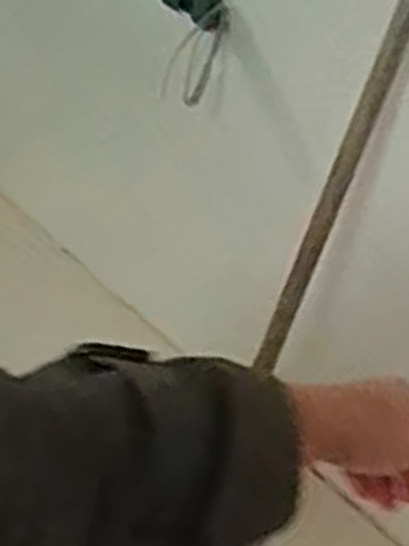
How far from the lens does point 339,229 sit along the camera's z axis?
1269 mm

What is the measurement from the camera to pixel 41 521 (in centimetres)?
38.5

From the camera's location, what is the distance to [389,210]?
125.5cm

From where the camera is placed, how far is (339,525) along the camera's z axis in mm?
1452

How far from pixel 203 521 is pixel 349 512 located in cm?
109.6

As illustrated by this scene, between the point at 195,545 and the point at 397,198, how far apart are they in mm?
883

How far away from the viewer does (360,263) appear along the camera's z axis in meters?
1.301

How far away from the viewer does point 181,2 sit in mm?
1353

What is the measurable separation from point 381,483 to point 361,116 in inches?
22.58

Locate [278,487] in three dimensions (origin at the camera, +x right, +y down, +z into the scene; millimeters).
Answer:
(34, 97, 438)

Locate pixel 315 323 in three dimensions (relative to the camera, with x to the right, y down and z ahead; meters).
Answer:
(0.156, 0.071, 1.362)

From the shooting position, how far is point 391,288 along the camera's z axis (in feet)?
4.310

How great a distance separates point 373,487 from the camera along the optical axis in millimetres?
590

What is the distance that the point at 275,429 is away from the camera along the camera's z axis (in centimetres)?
43.5

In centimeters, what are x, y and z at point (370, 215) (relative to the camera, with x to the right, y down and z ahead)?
(21.5, -7.5, 126.0)

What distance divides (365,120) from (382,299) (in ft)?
1.080

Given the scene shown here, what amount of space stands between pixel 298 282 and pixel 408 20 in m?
0.314
